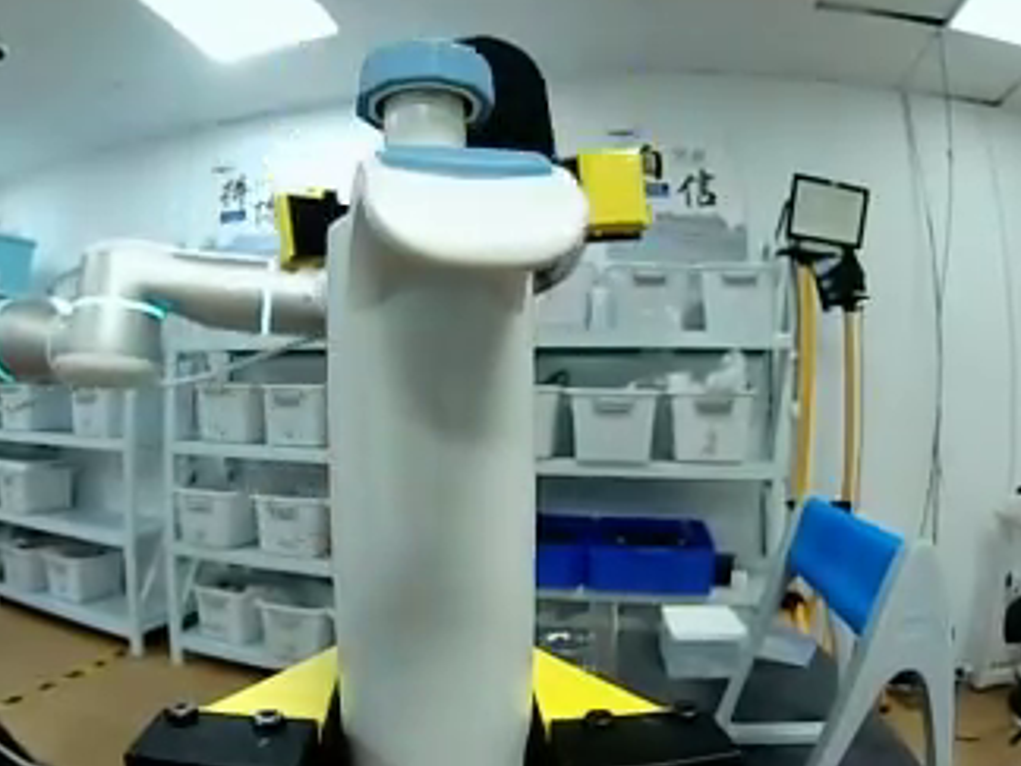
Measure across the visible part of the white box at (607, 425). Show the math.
True size ≈ 25.1 cm
Endpoints: (575, 425), (653, 425)
Size in pixels = 653 − 575 = 78 px
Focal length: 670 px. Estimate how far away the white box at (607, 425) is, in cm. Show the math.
Depth = focal length × true size ÷ size in pixels = 670 × 25.1 ÷ 78 = 215.6 cm
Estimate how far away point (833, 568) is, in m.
0.44
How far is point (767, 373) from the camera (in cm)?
235.6
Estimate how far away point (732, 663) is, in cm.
77.3
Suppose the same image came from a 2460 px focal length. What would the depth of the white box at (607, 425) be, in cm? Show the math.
Depth = focal length × true size ÷ size in pixels = 2460 × 25.1 ÷ 78 = 791.6 cm
